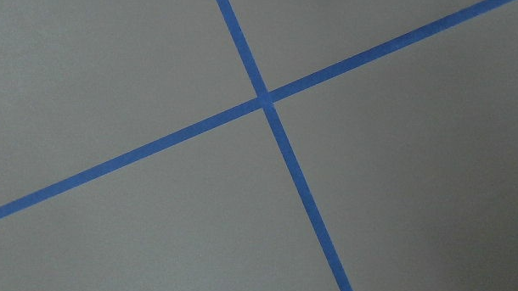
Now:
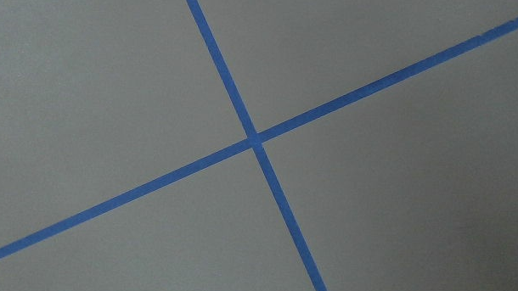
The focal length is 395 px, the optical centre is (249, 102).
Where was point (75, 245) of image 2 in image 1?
[66, 212]
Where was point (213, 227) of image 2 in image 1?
[218, 194]
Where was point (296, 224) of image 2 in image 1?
[310, 192]
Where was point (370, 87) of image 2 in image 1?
[397, 42]
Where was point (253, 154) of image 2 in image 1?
[263, 115]
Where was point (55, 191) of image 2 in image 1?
[44, 152]
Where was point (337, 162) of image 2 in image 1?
[357, 125]
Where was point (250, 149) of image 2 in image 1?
[260, 109]
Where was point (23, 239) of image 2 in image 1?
[8, 205]
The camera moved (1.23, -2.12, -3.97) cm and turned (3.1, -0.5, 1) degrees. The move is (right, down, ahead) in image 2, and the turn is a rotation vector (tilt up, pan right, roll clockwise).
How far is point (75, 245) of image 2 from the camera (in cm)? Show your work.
Same point in image 1: (66, 212)
Lens distortion: small
Without the rotation = (66, 212) rotated by (-3.1, 0.5, -1) degrees = (69, 238)
Disparity in y = 238 - 245 = -7 px, too small to triangulate
Depth ≈ 39.9 cm
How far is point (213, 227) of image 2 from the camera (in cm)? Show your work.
Same point in image 1: (218, 194)
Lens distortion: small
Without the rotation = (218, 194) rotated by (-3.1, 0.5, -1) degrees = (223, 217)
Disparity in x = 223 - 213 = 10 px
Pixels from centre = 223 - 249 = -26 px
Depth = (focal length · move right - pixels from centre · move ahead) / disparity = (395 · 1.23 - (-26) · (-3.97)) / 10 = (485.85 - 103.22) / 10 = 382.63 / 10 = 38.3 cm
